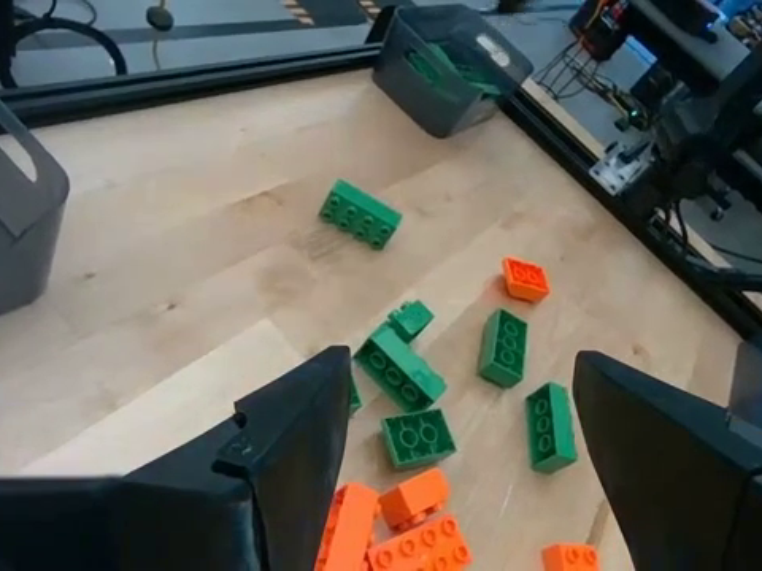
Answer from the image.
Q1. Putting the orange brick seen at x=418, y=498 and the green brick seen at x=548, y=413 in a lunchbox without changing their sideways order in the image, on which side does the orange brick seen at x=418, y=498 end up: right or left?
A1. left

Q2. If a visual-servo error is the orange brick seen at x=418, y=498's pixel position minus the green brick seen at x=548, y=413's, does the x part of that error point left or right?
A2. left

